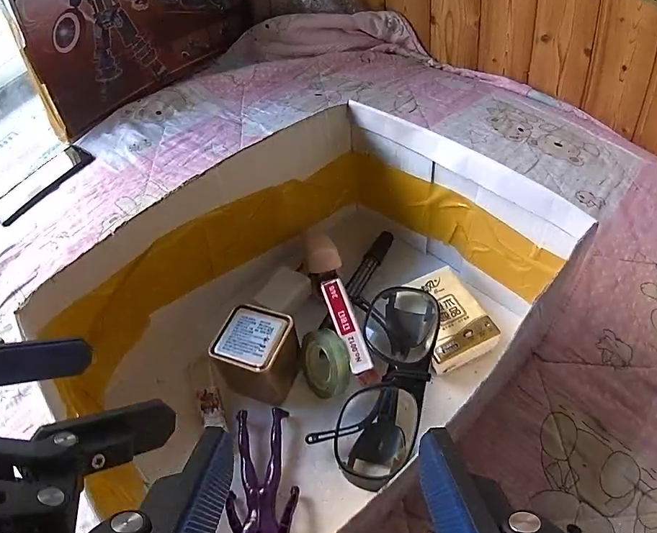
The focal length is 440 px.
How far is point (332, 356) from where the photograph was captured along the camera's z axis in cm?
28.0

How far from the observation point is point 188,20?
71.9 centimetres

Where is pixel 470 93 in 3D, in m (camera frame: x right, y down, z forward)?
(0.211, -0.265, 0.610)

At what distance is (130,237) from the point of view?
0.28 metres

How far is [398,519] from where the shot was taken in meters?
0.24

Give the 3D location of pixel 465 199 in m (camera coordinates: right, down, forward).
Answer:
(0.101, -0.051, 0.317)

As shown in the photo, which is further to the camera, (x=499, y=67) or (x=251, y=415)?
(x=499, y=67)

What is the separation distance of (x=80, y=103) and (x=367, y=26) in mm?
501

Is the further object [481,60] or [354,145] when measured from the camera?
[481,60]

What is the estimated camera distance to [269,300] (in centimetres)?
34.4

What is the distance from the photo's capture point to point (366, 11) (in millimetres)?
687

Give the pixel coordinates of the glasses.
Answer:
(387, 382)

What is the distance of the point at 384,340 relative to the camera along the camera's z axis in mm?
300

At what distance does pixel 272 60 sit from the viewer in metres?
0.71

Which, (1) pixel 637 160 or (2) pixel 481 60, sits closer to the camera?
(1) pixel 637 160

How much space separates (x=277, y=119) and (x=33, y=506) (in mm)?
575

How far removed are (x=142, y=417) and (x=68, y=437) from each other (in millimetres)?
31

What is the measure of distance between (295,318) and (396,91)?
42.3 cm
